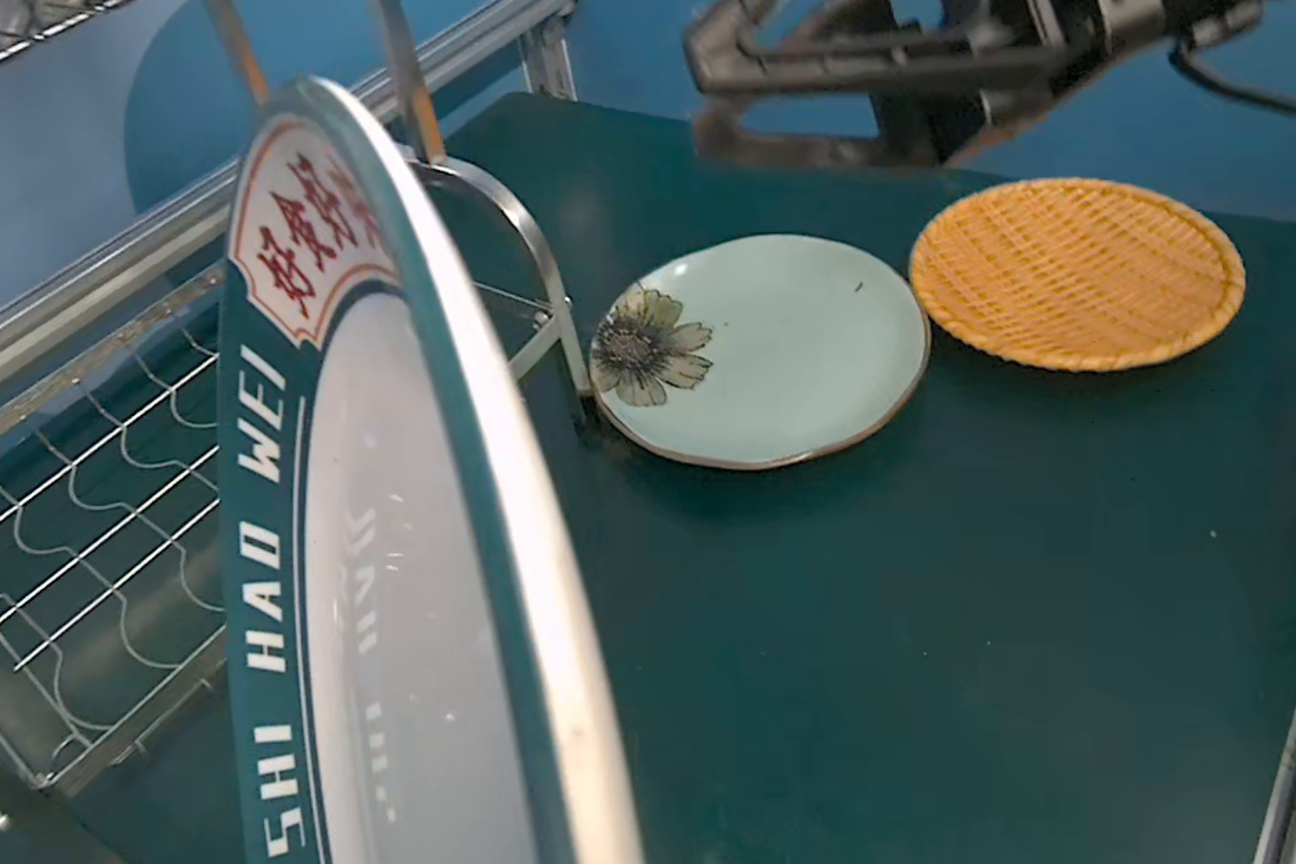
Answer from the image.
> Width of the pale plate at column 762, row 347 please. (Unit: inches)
Probably around 7.8 inches.
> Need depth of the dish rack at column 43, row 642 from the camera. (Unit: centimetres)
48.1 centimetres, roughly.
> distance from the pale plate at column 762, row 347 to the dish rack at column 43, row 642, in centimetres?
41.9 centimetres or so.
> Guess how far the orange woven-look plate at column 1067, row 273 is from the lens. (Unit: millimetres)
Roughly 563 millimetres.
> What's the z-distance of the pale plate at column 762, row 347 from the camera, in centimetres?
Looks like 56.2 centimetres.
